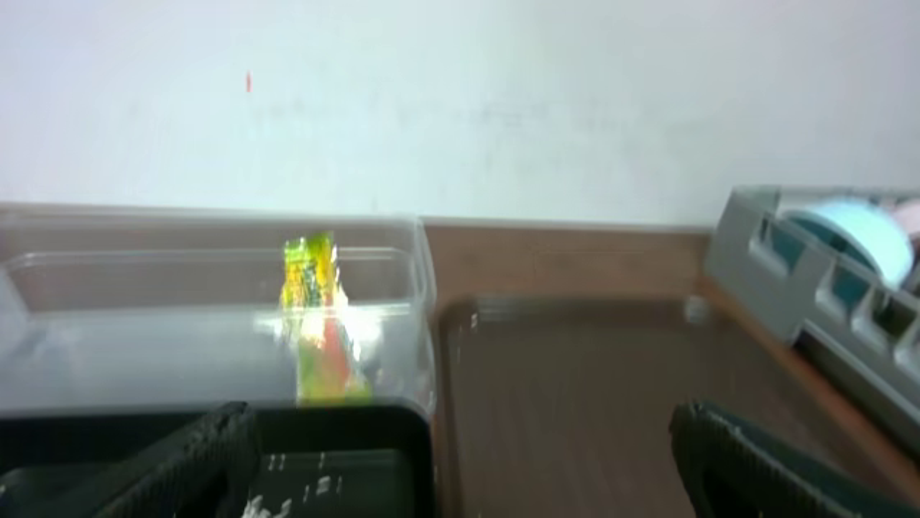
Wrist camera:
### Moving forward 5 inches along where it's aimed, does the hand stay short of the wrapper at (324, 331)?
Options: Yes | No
Yes

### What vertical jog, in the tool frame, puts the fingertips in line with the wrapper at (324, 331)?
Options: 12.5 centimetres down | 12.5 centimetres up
12.5 centimetres down

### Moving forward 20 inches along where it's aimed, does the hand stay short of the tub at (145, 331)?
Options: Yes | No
No

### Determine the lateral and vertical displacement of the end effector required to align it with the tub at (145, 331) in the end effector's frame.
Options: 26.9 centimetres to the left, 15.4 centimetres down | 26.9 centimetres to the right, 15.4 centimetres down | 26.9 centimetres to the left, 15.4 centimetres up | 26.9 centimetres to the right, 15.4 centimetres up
26.9 centimetres to the left, 15.4 centimetres down

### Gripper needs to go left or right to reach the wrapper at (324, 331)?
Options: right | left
left

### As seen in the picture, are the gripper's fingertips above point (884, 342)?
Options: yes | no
no

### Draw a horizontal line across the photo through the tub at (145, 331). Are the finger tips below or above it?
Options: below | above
below

